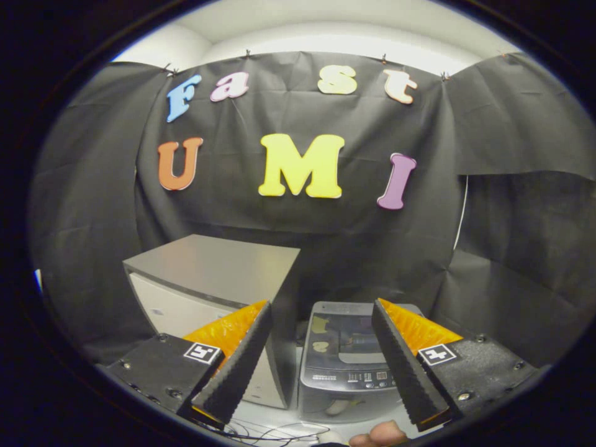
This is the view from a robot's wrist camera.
- Let me know the depth of the taller boxy cabinet at (207, 279). [inches] Tell me briefly.
- 12.7 inches, roughly.
- 50 inches — is the surface at (277, 151) closer than that to the camera? Yes or no?
- yes
- What's the length of the vector from the taller boxy cabinet at (207, 279) to the surface at (460, 239)? [inches] Tell me briefly.
- roughly 41.5 inches
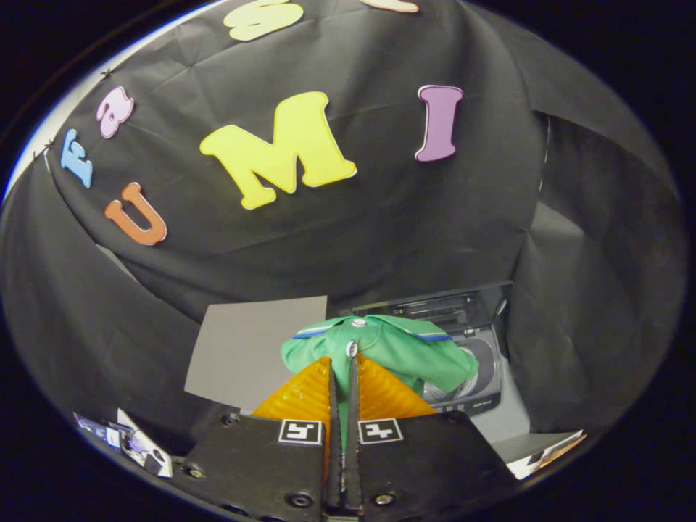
- Let me know the depth of the grey sheet at (245, 348). [inches] Tell me briefly.
- 18.1 inches, roughly.
- 40 inches — is the open washer at (485, 371) closer than that to the camera? Yes or no?
- yes
- What's the length of the vector from the grey sheet at (245, 348) to the surface at (449, 142)? [inches] Tell me briefly.
- roughly 32.9 inches
